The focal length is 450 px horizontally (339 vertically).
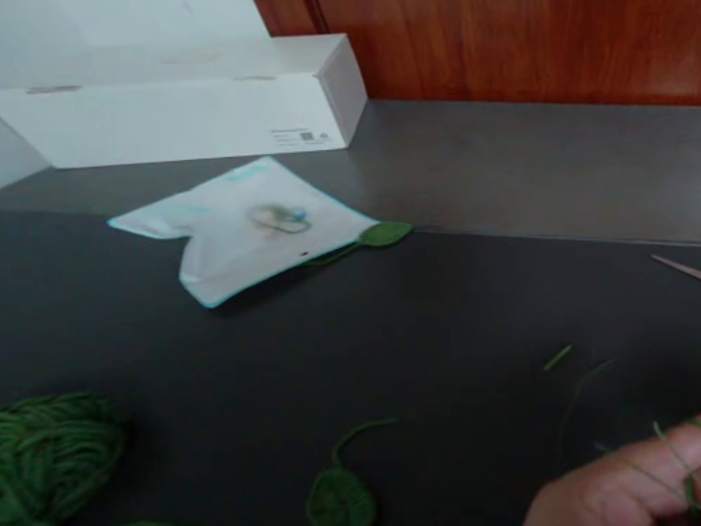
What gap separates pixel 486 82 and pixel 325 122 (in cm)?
29.0

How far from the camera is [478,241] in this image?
394mm

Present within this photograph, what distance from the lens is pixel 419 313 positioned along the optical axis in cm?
34.8

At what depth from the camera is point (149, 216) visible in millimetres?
463

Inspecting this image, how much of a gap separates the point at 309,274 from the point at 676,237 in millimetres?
319

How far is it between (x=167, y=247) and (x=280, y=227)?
0.307ft

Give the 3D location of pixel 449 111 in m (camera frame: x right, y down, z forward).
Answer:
(0.141, -0.313, 0.671)

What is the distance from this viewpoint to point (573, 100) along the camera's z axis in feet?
2.01

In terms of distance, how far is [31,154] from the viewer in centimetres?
68.5

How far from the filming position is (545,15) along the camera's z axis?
513mm

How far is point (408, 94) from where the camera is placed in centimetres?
73.0

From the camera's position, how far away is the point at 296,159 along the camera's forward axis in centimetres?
63.1

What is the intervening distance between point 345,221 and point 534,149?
0.836 ft

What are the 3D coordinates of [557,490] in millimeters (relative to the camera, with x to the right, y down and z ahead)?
(66, 98, 149)

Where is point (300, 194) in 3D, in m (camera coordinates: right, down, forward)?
(-0.047, -0.093, 0.498)

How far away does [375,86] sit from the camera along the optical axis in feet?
2.48
